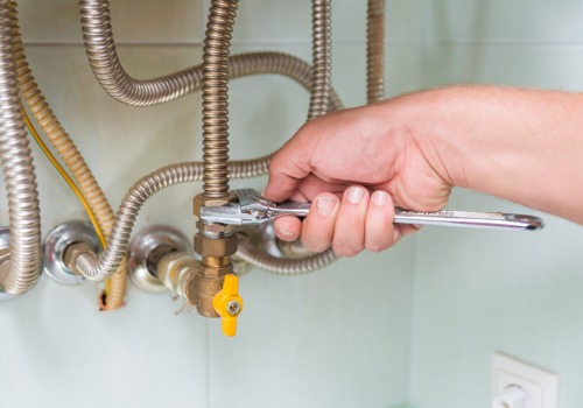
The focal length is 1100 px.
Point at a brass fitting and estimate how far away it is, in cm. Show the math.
Position in the image: (211, 257)
Opposite edges: (203, 315), (218, 198)
Span in pixels = sqrt((218 - 203)^2 + (315 - 198)^2) = 118 px
Actual span ≈ 8.0 cm
Depth = focal length * actual span / span in pixels = 1100 * 8.0 / 118 = 74.6 cm
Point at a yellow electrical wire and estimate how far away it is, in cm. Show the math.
Position in the image: (69, 182)
Opposite edges: (25, 110), (109, 292)
Span in pixels = sqrt((109 - 25)^2 + (292 - 110)^2) = 200 px
Actual span ≈ 14.0 cm
Depth = focal length * actual span / span in pixels = 1100 * 14.0 / 200 = 77.0 cm
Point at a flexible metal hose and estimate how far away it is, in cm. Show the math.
Position in the image: (68, 157)
Opposite edges: (14, 4), (121, 304)
Span in pixels = sqrt((121 - 14)^2 + (304 - 4)^2) = 319 px
Actual span ≈ 22.0 cm
Depth = focal length * actual span / span in pixels = 1100 * 22.0 / 319 = 75.9 cm
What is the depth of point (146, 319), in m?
0.851
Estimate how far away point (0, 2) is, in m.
0.671
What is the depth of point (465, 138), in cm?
73.2
